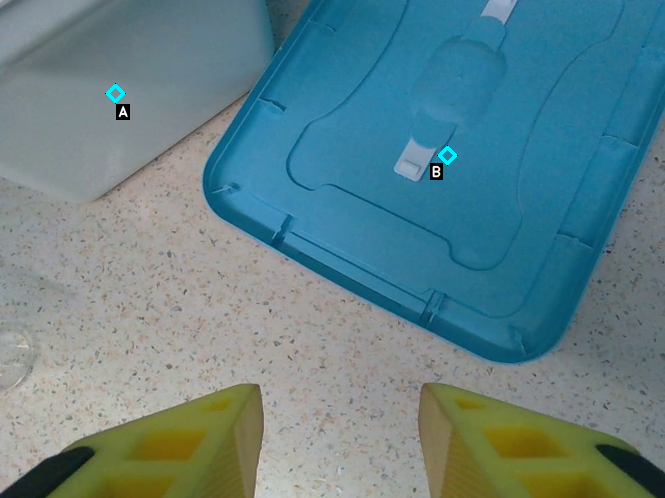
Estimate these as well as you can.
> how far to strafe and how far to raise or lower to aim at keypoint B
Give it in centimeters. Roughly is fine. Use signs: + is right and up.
[7, 1]
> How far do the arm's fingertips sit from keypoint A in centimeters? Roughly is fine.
20
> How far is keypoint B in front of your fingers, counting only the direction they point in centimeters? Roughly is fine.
20
